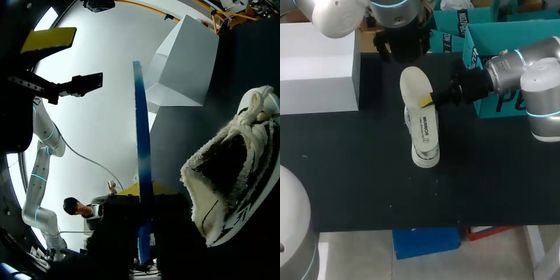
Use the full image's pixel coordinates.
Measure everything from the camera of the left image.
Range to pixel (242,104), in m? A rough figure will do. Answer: 0.12 meters or so.
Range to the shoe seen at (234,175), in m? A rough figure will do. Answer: 0.08 meters or so.
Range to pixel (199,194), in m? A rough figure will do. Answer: 0.14 meters or so.
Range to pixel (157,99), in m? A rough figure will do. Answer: 0.49 meters or so.
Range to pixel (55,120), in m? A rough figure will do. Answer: 1.40 meters or so.
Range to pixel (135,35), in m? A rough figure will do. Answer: 1.18 meters or so.
